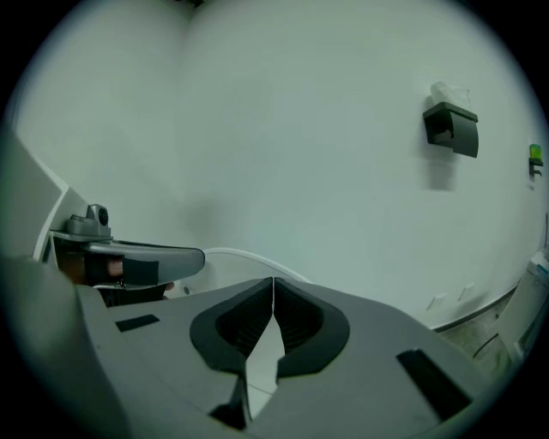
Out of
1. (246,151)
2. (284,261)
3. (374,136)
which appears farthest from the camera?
(284,261)

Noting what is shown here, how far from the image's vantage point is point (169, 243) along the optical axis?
51.7cm

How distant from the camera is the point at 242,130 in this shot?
16.19 inches

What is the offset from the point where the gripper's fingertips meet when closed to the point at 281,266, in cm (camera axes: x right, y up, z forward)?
(3.5, -14.2, 38.5)

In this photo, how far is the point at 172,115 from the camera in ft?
1.58

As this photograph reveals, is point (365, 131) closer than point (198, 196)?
Yes

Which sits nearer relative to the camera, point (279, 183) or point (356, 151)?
point (356, 151)

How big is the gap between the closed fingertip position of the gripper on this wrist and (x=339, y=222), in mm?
354

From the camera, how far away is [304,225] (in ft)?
1.41

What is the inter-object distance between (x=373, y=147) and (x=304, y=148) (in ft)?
0.68

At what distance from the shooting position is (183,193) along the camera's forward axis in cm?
58.1

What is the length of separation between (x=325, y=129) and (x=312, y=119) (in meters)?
0.05

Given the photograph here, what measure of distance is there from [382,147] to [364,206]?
0.604 ft

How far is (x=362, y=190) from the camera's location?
33.8 cm

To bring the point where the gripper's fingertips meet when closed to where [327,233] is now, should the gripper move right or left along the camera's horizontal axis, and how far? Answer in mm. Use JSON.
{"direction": "right", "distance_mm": 181}

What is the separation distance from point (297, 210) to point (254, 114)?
368 mm

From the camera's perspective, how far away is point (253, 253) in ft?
1.75

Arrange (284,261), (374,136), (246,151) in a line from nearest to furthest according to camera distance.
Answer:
(374,136), (246,151), (284,261)

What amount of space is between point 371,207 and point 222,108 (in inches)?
25.54

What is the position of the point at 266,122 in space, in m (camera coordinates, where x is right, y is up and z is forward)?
(-0.028, 0.316, 0.376)

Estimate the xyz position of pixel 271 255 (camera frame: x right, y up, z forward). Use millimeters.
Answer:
(-13, -154, 510)

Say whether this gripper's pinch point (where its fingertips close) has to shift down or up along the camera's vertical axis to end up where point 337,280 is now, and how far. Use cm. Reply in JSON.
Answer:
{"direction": "down", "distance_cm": 19.2}

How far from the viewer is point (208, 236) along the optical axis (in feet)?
2.01

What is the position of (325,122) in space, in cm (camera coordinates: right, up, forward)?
(15.0, 28.0, 31.9)

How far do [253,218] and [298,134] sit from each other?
33.2 centimetres

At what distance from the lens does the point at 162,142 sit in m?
0.46

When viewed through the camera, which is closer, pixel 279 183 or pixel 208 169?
pixel 279 183
